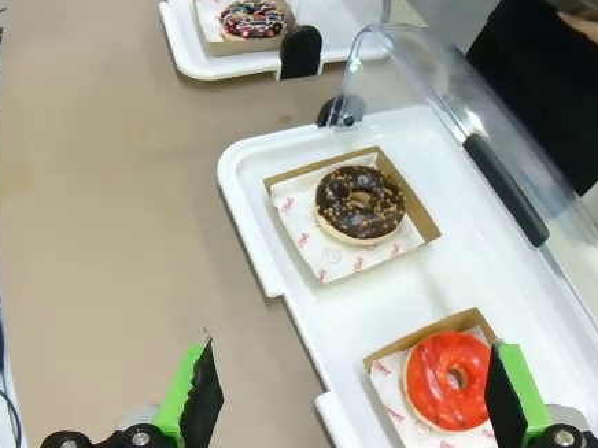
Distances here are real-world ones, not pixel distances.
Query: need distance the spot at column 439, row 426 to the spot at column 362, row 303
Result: Approximately 5.5in.
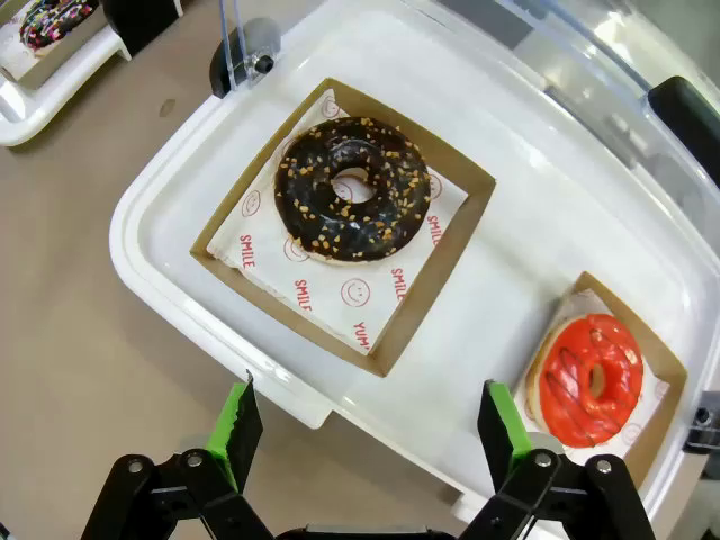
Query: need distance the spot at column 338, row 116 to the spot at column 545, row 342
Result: Approximately 7.8in.
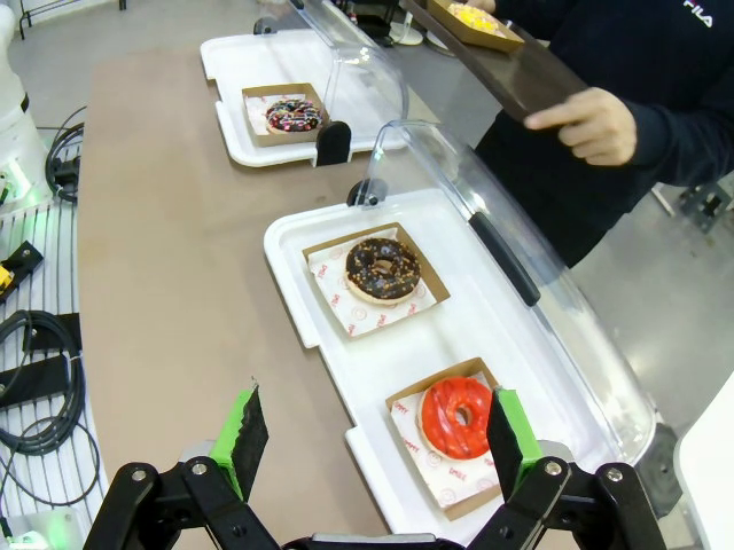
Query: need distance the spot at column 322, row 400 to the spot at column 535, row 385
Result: Approximately 10.5in.
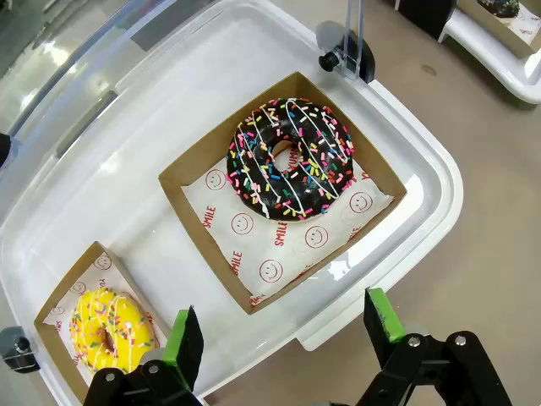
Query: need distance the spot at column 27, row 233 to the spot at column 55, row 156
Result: Approximately 4.2in.
